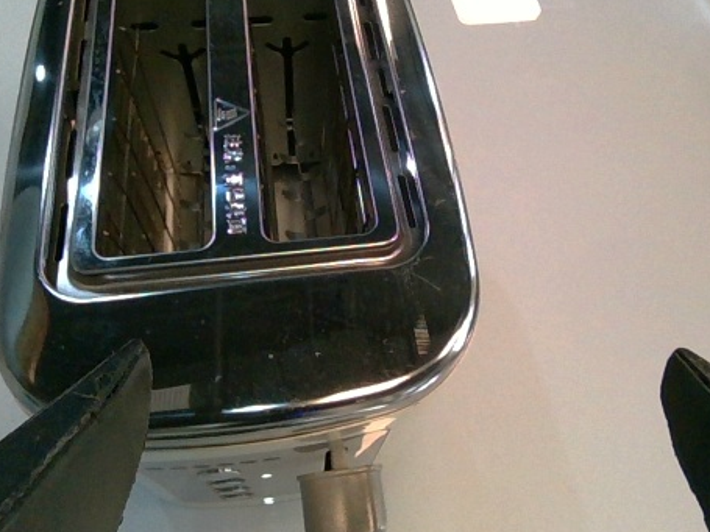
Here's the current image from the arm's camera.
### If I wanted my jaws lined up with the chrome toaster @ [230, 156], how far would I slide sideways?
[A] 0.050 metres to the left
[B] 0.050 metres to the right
[A]

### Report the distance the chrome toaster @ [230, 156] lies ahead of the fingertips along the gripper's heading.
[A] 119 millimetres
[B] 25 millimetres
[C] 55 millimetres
[A]

